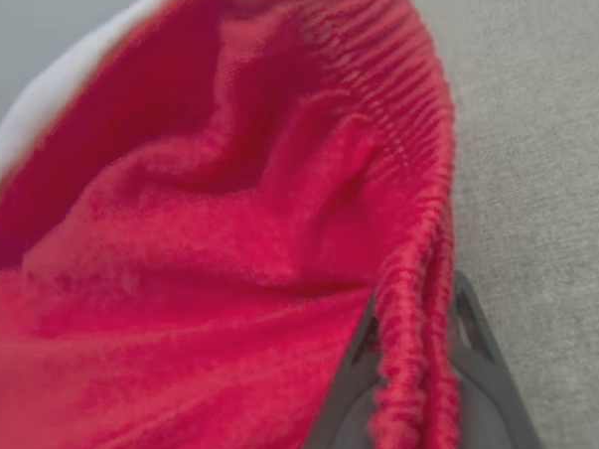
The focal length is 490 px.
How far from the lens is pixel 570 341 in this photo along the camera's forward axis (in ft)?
0.30

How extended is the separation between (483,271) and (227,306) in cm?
7.2

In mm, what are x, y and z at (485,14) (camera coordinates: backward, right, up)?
(-194, 75, 87)

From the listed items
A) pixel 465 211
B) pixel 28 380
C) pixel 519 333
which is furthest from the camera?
pixel 28 380

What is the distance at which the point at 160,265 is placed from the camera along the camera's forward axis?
0.512 feet

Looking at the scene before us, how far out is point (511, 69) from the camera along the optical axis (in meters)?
0.16

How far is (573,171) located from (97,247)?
140 millimetres

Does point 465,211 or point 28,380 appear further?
point 28,380

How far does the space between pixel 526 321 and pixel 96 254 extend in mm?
127

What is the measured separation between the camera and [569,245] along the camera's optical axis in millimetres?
107

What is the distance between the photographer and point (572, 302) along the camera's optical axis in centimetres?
9.7

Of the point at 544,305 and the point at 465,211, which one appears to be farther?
the point at 465,211

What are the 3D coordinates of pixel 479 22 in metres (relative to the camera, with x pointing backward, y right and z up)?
(-0.191, 0.071, 0.082)

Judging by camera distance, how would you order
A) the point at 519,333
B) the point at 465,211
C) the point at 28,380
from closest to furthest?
the point at 519,333 < the point at 465,211 < the point at 28,380

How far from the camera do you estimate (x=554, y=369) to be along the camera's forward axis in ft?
0.30

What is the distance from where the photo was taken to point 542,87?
0.15 metres

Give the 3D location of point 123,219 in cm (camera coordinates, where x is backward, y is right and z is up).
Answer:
(-16.3, -5.2, 0.1)

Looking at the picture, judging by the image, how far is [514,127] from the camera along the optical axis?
140 mm

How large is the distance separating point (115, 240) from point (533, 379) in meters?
0.12

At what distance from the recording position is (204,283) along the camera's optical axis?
0.15 m
